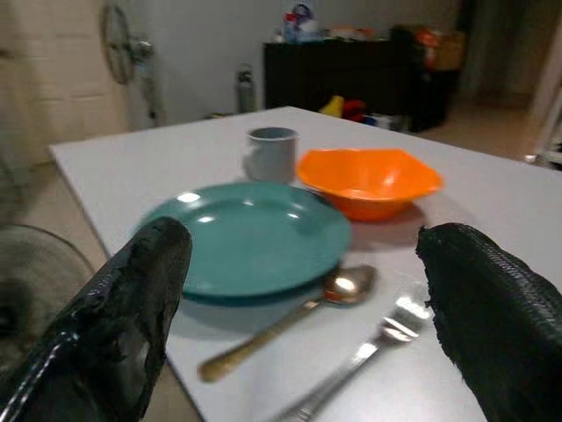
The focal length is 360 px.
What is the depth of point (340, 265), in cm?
37.2
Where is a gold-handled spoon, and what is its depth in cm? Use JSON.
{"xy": [289, 321], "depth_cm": 30.5}
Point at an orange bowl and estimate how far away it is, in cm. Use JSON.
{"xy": [369, 180], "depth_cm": 51.9}
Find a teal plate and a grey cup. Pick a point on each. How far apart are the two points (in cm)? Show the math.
Teal plate: pixel (250, 236), depth ≈ 42.2 cm
Grey cup: pixel (270, 152), depth ≈ 52.1 cm
Gap across the image ≈ 11.6 cm
Depth gap = 52.1 − 42.2 = 9.9 cm
Total distance = √(gap across the image² + depth gap²) = √(11.6² + 9.9²) = 15.3 cm
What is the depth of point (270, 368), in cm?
26.6
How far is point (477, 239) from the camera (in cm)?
8.1
